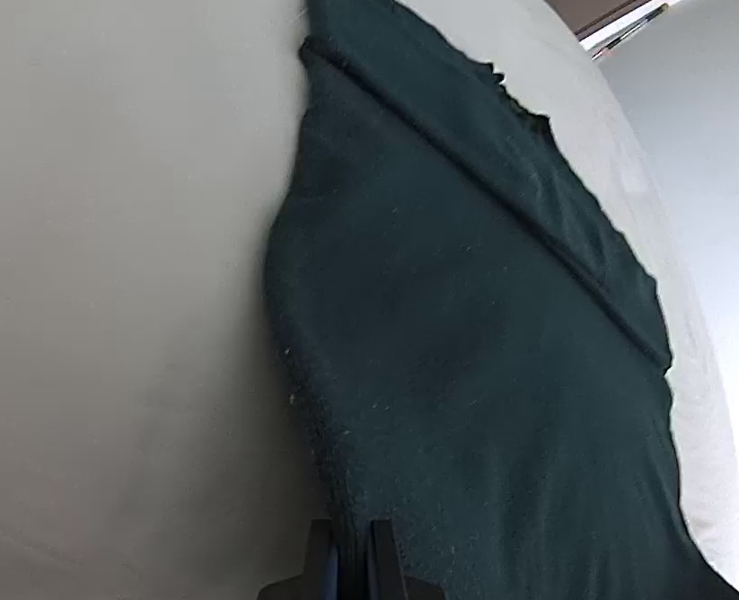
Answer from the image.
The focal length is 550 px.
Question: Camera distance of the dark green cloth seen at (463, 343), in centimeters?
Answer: 28.4 centimeters

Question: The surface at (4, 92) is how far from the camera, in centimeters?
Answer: 16.4 centimeters

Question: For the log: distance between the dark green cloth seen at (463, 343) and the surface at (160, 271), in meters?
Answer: 0.162 meters

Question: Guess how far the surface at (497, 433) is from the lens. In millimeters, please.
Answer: 273 millimeters

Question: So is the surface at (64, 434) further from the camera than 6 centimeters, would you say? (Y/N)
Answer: Y

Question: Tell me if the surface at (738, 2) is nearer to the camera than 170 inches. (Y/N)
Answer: Y

